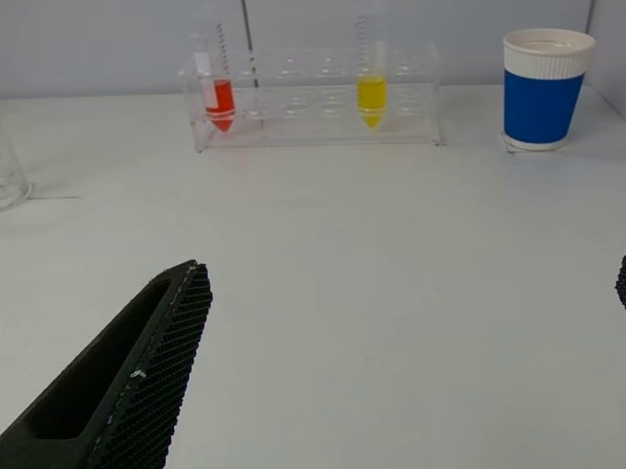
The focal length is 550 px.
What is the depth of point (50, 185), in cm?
48.0
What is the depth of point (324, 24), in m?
0.632
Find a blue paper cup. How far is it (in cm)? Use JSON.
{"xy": [548, 53], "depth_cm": 43.9}
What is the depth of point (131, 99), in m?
0.653
